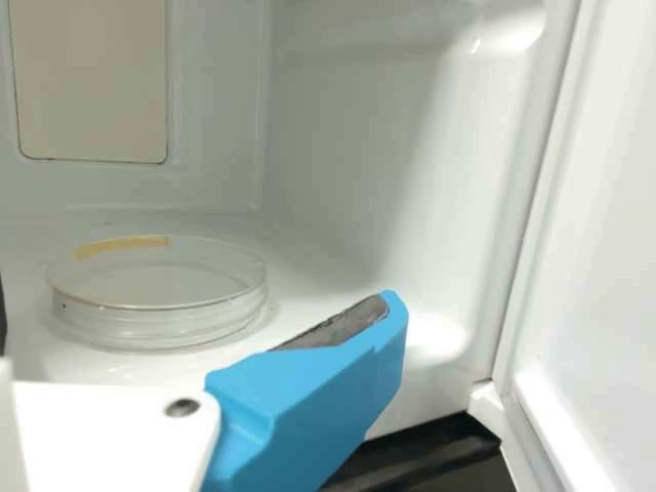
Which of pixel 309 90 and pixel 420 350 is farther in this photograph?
pixel 309 90

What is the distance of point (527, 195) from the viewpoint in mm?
199

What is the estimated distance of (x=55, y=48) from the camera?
316mm

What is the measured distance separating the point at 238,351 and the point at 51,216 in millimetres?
235

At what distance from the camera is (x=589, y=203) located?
18.2cm

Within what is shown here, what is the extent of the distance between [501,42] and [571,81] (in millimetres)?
33

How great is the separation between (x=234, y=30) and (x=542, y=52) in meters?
0.251

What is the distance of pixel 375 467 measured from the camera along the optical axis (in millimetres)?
197

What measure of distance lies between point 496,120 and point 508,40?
32mm

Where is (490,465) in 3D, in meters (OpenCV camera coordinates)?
(0.073, 0.099, 0.209)

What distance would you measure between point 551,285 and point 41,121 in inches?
13.38

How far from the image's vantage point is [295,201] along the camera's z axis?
0.361 metres

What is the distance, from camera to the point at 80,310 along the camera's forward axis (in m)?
0.186

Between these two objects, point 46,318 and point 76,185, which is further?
point 76,185

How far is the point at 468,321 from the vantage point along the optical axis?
0.215m

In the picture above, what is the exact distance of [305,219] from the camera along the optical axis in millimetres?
348

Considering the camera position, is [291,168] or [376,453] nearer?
[376,453]

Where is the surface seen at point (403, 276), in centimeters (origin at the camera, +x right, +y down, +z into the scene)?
(4.2, 1.7, 25.4)

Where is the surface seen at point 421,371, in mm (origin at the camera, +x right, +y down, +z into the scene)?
(42, 56, 206)

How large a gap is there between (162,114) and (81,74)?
0.058 meters

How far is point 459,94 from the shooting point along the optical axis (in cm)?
21.4
